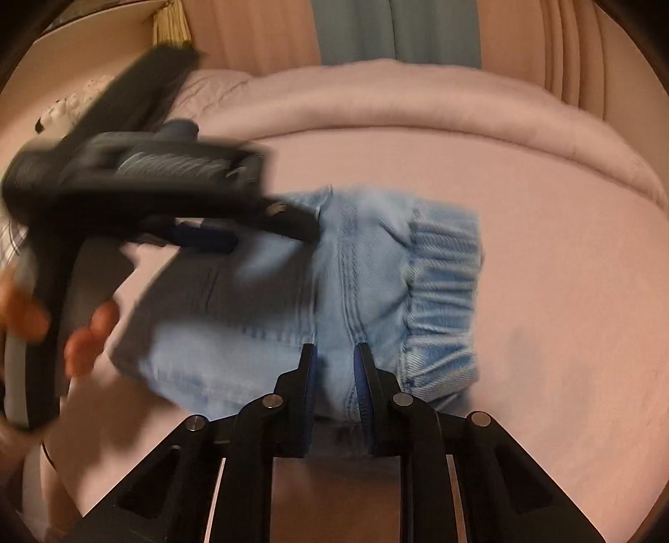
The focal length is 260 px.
Q1. What distance is the rolled pink duvet at (418, 112) from the camera at, in millimetres? Number only.
A1. 352

Q2. Compute the norm of the vector from the rolled pink duvet at (418, 112) to the pants at (368, 267). Use millimetres. Number only.
A2. 376

Q3. Can you tell if the pants at (368, 267) is closer to the camera than the surface at (450, 109)?
A3. yes

Q4. Say the depth of the surface at (522, 168). Use millimetres. Number only.
A4. 265

Q5. How long would a straight line from the surface at (450, 109) to the surface at (462, 319) be, in millimetres? Number only.
A5. 390

Q6. Tell which is farther away: the surface at (346, 92) or the surface at (447, 233).
A6. surface at (346, 92)

